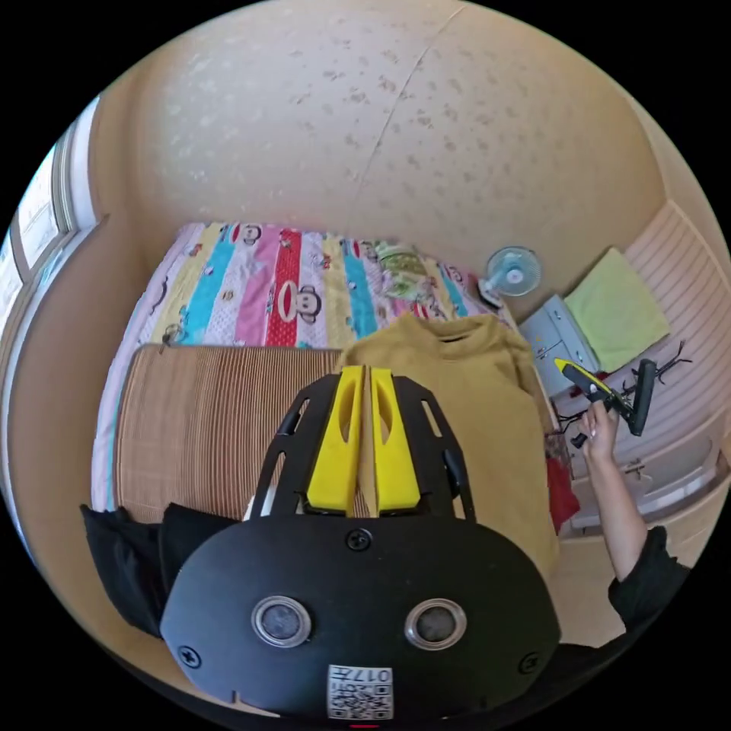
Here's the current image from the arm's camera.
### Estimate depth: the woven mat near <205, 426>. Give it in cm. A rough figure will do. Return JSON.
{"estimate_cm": 47}

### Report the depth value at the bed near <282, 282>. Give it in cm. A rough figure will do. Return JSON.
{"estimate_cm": 79}

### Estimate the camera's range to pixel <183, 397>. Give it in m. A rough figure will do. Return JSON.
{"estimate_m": 0.48}

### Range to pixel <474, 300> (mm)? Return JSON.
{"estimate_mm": 1213}

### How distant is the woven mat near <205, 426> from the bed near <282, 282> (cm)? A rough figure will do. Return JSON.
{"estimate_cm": 61}

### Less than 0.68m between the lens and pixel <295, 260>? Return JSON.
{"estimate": false}

